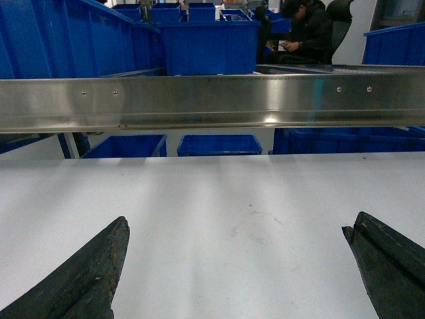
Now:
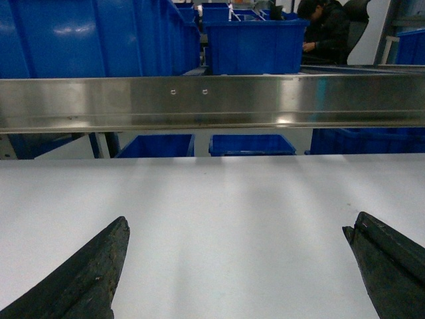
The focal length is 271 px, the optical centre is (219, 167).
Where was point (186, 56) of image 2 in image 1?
[137, 57]
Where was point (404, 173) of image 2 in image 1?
[321, 173]
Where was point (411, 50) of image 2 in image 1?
[375, 49]
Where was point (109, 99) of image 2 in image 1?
[20, 100]
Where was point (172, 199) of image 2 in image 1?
[79, 198]
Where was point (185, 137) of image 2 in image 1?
[158, 138]
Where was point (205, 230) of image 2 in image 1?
[96, 228]
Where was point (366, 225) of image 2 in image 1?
on the gripper
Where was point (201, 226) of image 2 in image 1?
[94, 224]
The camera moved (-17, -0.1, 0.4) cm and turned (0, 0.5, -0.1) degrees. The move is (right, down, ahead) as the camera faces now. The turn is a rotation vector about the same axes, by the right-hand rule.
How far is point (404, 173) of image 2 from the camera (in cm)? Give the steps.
In image 1: (321, 173)
Lens distortion: small
Corrected for the turn = (321, 173) rotated by (0, -0.5, 0.1) degrees = (318, 173)
Parallax in x = 318 - 404 = -86 px
Pixels from centre = 318 - 219 = 99 px
Depth = (focal length * move right - pixels from centre * move ahead) / parallax = (271 * (-17) - 99 * 0.4) / (-86) = (-4607 - 39.6) / (-86) = -4646.6 / (-86) = 54.0 cm
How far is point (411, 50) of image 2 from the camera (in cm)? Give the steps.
In image 1: (375, 49)
Lens distortion: small
Corrected for the turn = (375, 49) rotated by (0, -0.5, 0.1) degrees = (372, 50)
Parallax in x = 372 - 411 = -39 px
Pixels from centre = 372 - 219 = 153 px
Depth = (focal length * move right - pixels from centre * move ahead) / parallax = (271 * (-17) - 153 * 0.4) / (-39) = (-4607 - 61.2) / (-39) = -4668.2 / (-39) = 119.7 cm
